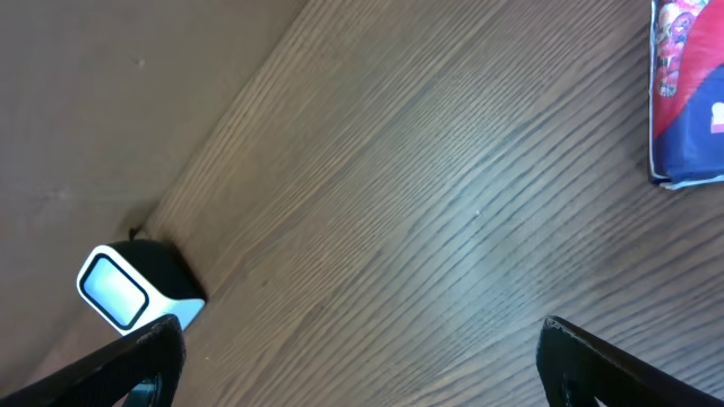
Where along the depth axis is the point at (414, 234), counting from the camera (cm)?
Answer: 33.8
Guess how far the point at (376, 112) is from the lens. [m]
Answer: 0.358
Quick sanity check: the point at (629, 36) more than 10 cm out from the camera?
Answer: yes
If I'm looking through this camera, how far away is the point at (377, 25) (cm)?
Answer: 35.8
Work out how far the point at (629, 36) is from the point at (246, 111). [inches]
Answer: 14.7
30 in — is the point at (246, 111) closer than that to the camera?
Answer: yes
